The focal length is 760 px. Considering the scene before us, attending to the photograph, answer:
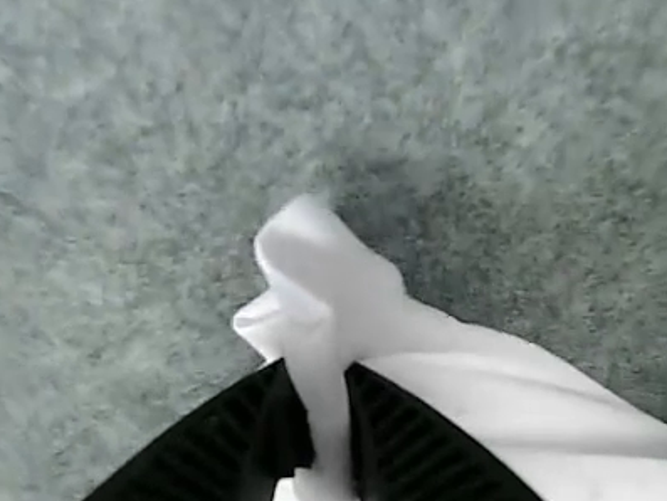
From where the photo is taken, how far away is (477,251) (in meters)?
0.135

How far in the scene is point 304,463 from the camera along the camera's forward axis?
0.418ft

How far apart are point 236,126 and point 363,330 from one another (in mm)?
41

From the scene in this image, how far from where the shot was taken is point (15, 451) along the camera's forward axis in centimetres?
16.0

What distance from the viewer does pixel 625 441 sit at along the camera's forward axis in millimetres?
145

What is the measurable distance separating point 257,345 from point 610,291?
2.58 inches

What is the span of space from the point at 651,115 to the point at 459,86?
31mm

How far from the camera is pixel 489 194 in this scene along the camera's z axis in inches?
5.10

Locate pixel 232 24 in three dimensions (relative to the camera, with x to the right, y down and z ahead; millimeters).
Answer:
(-15, -34, 114)

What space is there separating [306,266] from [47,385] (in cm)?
6.1

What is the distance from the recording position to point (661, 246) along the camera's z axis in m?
0.134

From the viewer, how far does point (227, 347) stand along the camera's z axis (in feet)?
0.478

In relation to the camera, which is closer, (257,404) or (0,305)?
(257,404)

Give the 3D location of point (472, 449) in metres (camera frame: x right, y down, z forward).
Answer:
(0.020, 0.028, 0.108)

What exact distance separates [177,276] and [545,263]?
66 millimetres

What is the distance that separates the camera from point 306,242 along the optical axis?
5.05 inches

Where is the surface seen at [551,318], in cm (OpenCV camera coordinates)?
(4.1, 1.3, 14.3)

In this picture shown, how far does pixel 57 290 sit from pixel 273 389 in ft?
0.150

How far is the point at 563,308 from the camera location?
141mm

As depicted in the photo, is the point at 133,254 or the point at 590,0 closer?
the point at 590,0

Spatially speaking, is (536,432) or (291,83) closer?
(291,83)
